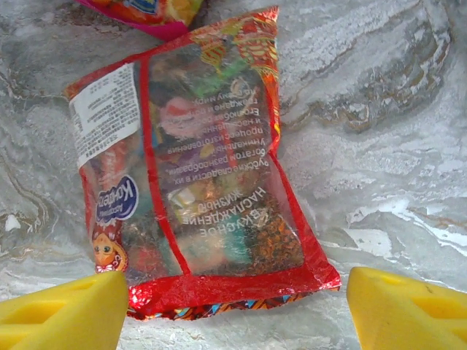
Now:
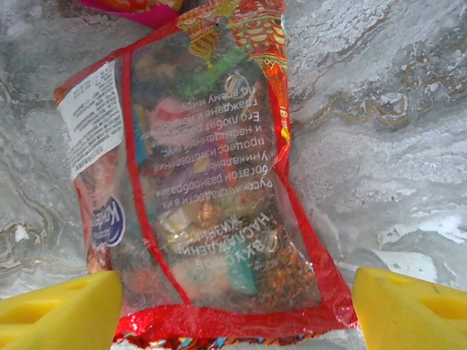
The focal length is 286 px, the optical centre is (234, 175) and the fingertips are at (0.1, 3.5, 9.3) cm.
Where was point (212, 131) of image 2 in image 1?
[220, 121]
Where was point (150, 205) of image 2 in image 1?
[162, 182]
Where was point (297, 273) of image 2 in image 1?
[284, 240]
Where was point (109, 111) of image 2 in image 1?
[127, 104]
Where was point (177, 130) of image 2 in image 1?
[188, 122]
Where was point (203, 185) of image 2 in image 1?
[211, 165]
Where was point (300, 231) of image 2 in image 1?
[288, 203]
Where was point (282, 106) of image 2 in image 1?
[275, 106]
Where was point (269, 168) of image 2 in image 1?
[266, 152]
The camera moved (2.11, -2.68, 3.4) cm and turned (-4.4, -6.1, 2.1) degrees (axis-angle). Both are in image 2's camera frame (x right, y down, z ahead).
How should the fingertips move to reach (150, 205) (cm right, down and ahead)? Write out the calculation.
Match in image 1: (162, 182)
Lens distortion: small
Without the rotation = (162, 182) rotated by (4.4, 6.1, -2.1) degrees = (194, 162)
Parallax in x = 194 - 150 = 44 px
Pixels from centre = 194 - 234 = -40 px
Depth = (focal length · move right - pixels from centre · move ahead) / parallax = (286 · 2.11 - (-40) · 3.4) / 44 = (603.46 - (-136)) / 44 = 739.46 / 44 = 16.8 cm
Right of the camera = (x - centre x) · depth / focal length = (150 - 234) · 16.8 / 286 = -4.9 cm
Down from the camera = (y - centre y) · depth / focal length = (205 - 175) · 16.8 / 286 = 1.8 cm
Offset = (right, down, depth) - fingertips = (-4.9, 1.8, 16.8) - (0.1, 3.5, 9.3) = (-5.0, -1.7, 7.5) cm
Between the fingers? no
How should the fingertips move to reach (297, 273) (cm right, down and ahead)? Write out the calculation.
Match in image 1: (284, 240)
Lens distortion: small
Without the rotation = (284, 240) rotated by (4.4, 6.1, -2.1) degrees = (317, 216)
Parallax in y = 216 - 273 = -57 px
Pixels from centre = 216 - 175 = 41 px
Depth = (focal length · move down - pixels from centre · move ahead) / parallax = (286 · (-2.68) - 41 · 3.4) / (-57) = (-766.48 - 139.4) / (-57) = -905.88 / (-57) = 15.9 cm
Right of the camera = (x - centre x) · depth / focal length = (297 - 234) · 15.9 / 286 = 3.5 cm
Down from the camera = (y - centre y) · depth / focal length = (273 - 175) · 15.9 / 286 = 5.4 cm
Offset = (right, down, depth) - fingertips = (3.5, 5.4, 15.9) - (0.1, 3.5, 9.3) = (3.4, 1.9, 6.6) cm
Between the fingers? no
